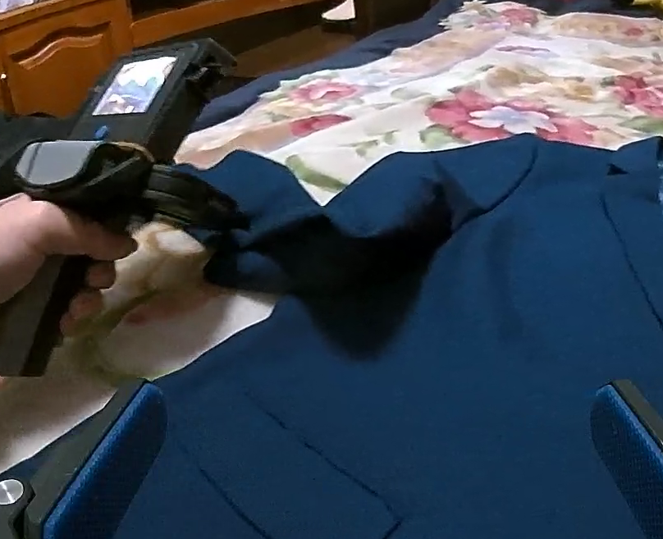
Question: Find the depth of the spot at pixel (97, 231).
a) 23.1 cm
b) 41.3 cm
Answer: a

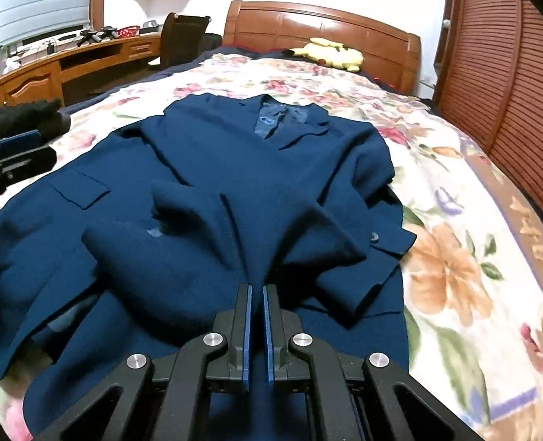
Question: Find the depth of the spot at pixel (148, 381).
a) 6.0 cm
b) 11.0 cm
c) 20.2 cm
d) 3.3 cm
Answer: a

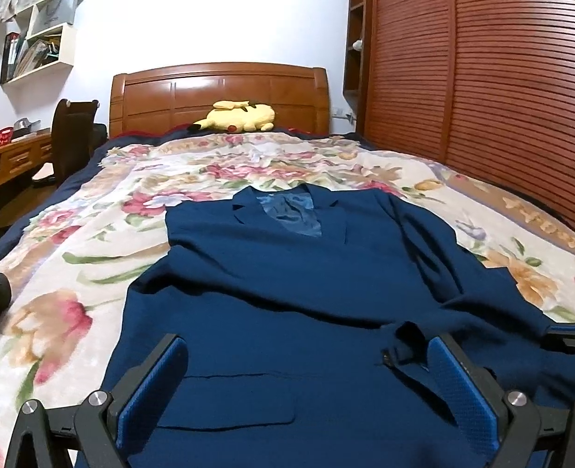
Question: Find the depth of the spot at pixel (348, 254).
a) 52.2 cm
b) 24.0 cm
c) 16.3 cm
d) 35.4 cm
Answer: d

